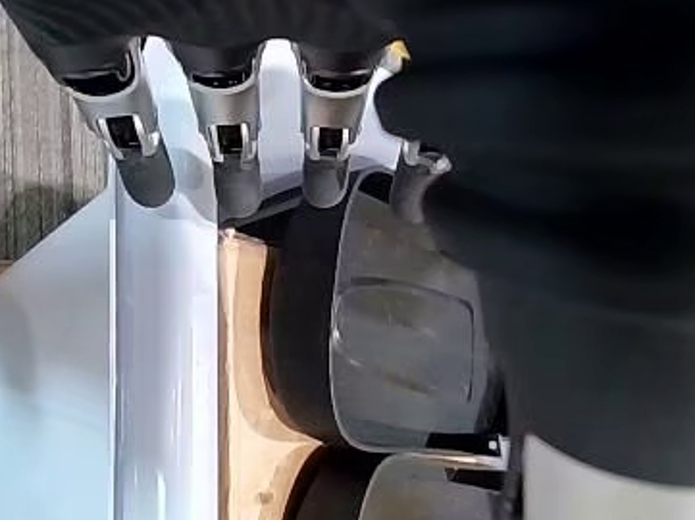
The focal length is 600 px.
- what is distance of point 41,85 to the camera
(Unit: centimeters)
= 66.0
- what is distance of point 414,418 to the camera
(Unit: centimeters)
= 37.5
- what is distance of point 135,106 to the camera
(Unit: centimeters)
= 13.0
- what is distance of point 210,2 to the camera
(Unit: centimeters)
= 8.1
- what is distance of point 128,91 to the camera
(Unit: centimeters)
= 12.4
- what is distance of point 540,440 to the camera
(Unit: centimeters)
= 6.8
